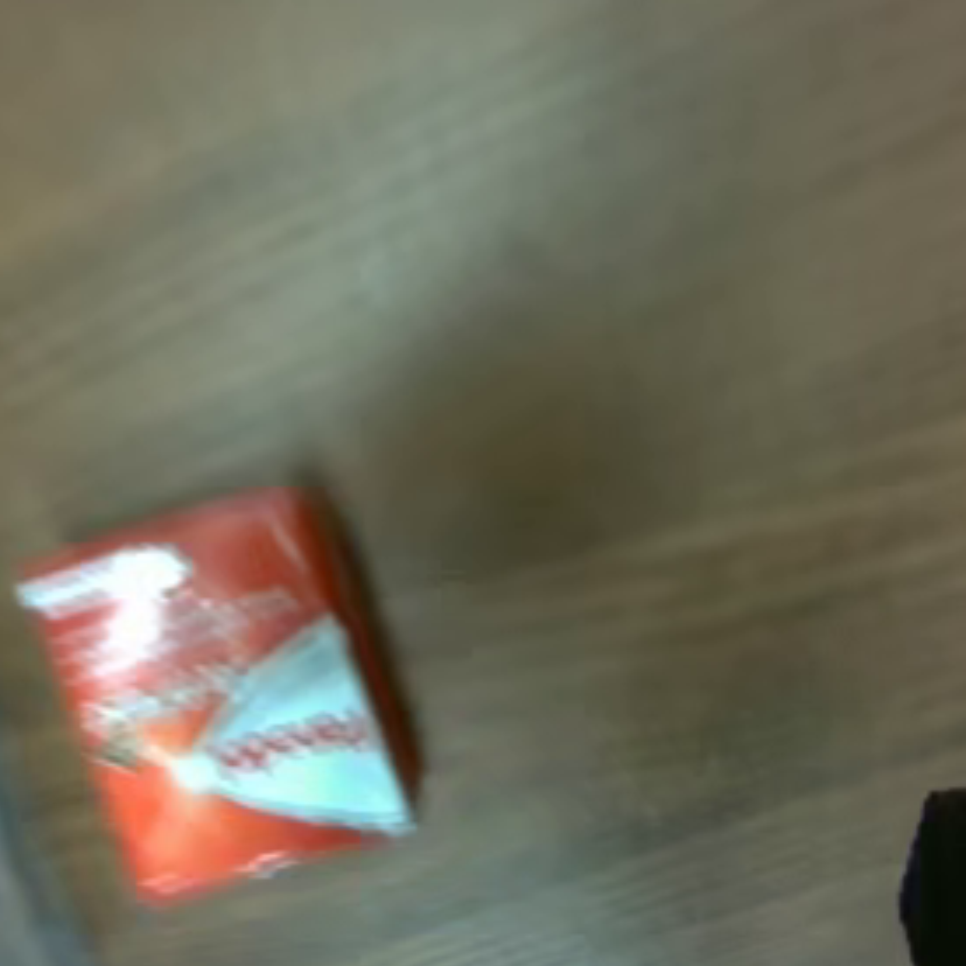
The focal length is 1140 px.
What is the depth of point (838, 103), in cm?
26.5
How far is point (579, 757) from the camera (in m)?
0.290
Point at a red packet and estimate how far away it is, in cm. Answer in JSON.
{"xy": [201, 624], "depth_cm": 26.5}
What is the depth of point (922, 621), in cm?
27.7
